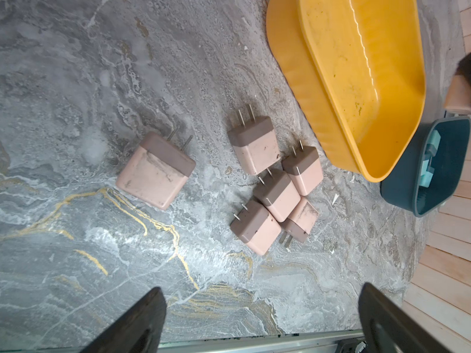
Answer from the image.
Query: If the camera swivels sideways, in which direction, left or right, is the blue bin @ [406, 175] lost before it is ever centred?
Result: left
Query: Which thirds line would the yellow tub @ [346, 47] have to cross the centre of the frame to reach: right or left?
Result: left
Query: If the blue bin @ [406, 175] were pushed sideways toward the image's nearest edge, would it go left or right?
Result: right
